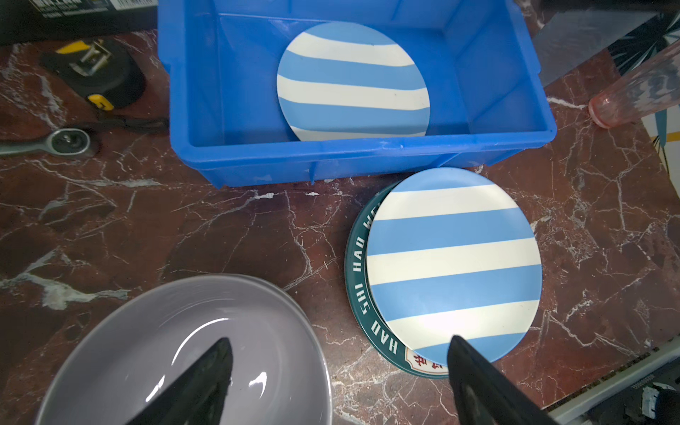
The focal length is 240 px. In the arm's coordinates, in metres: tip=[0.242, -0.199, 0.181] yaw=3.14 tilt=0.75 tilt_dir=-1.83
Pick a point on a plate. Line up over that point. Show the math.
Plate: pixel (454, 257)
Spot straight below the gripper: (300, 305)
Offset right in the image: about 0.173 m
Offset up in the image: about 0.047 m
Image right, in the arm's axes = (cos(yaw), sin(yaw)) = (cos(3.14), sin(3.14)) = (-1.000, 0.002)
Image up, in the arm's axes = (-sin(yaw), cos(yaw)) = (-0.002, -1.000)
Move = offset right * image right + offset up * image up = 0.173 * (-1.000, 0.002) + 0.047 * (-0.002, -1.000) = (-0.173, -0.047) m
Goal = tip + move = (0.242, -0.199) + (-0.173, -0.047) = (0.069, -0.246) m
Length of the move = sqrt((-0.173)^2 + (-0.047)^2) = 0.179 m
Already lined up (within 0.02 m)? 0.179 >= 0.02, so no
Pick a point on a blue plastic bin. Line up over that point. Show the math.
Blue plastic bin: pixel (223, 40)
Spot straight below the gripper: (300, 305)
Offset right in the image: about -0.106 m
Offset up in the image: about 0.293 m
Image right, in the arm's axes = (cos(yaw), sin(yaw)) = (cos(3.14), sin(3.14)) = (-1.000, 0.002)
Image up, in the arm's axes = (-sin(yaw), cos(yaw)) = (-0.002, -1.000)
Move = offset right * image right + offset up * image up = -0.106 * (-1.000, 0.002) + 0.293 * (-0.002, -1.000) = (0.105, -0.293) m
Goal = tip + move = (0.242, -0.199) + (0.105, -0.293) = (0.347, -0.492) m
Length of the move = sqrt(0.105^2 + (-0.293)^2) = 0.311 m
Already lined up (within 0.02 m)? 0.311 >= 0.02, so no
